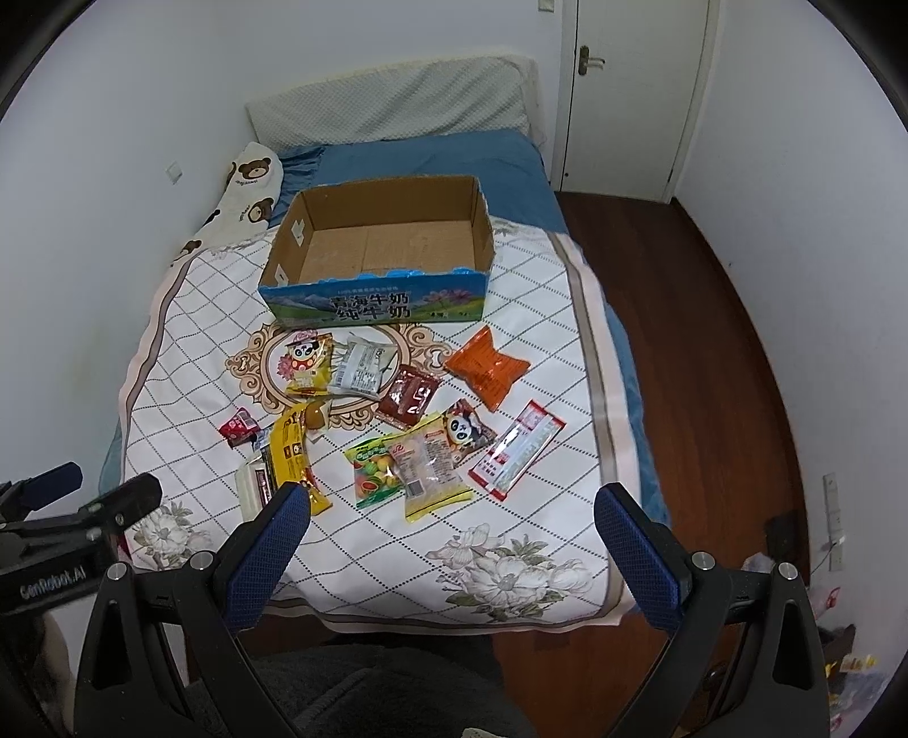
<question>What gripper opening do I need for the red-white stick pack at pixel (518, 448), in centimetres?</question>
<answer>5.7</answer>
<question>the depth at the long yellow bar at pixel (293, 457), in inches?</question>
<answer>18.5</answer>
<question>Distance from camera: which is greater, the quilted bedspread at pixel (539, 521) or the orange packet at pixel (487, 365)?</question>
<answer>orange packet</answer>
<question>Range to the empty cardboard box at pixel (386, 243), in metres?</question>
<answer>0.646</answer>
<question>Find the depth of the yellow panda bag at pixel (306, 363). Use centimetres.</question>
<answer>56.2</answer>
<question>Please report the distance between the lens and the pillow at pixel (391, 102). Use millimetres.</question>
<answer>1433</answer>
